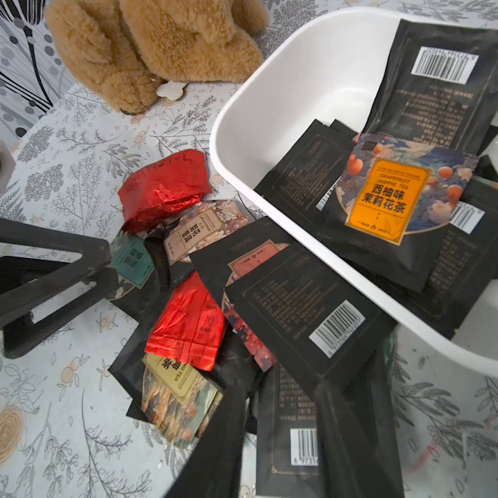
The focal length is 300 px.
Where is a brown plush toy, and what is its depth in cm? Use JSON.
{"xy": [94, 45], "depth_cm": 29.6}
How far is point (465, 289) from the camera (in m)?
0.163
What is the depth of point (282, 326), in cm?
17.5
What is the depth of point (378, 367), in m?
0.169
